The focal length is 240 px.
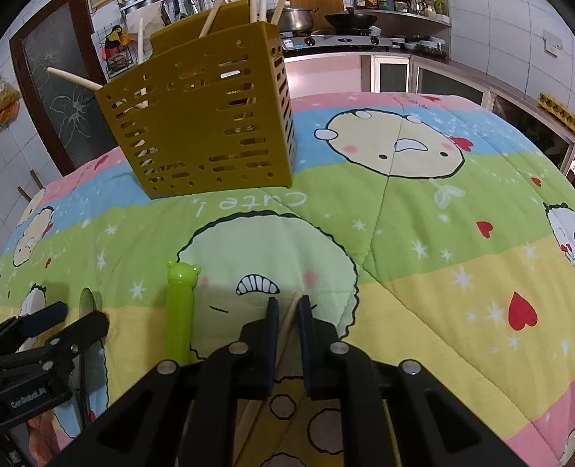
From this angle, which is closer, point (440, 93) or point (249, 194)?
point (249, 194)

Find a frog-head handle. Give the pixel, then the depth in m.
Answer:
(180, 307), 0.119 m

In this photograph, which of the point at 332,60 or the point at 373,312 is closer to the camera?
the point at 373,312

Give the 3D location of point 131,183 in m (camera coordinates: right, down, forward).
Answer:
(-0.190, -0.063, 0.238)

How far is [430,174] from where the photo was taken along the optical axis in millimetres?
166

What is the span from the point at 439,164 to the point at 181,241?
0.737 ft

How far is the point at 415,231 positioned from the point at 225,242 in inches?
4.95

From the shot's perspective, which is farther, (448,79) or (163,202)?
(448,79)

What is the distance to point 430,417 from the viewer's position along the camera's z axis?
0.04 metres

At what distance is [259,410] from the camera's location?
87mm

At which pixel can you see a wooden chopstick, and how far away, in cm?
(288, 322), 11.4 cm

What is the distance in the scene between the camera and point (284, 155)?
171mm

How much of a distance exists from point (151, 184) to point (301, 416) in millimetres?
227

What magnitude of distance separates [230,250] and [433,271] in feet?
0.41

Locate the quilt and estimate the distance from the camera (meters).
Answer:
[419,228], 0.136 meters

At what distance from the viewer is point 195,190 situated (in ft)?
0.67

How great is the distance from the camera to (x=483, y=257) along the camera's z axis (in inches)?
4.35

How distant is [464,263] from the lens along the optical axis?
113mm

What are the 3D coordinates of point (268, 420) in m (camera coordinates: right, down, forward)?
(-0.009, 0.086, 0.083)

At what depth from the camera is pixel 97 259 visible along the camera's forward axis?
0.17m
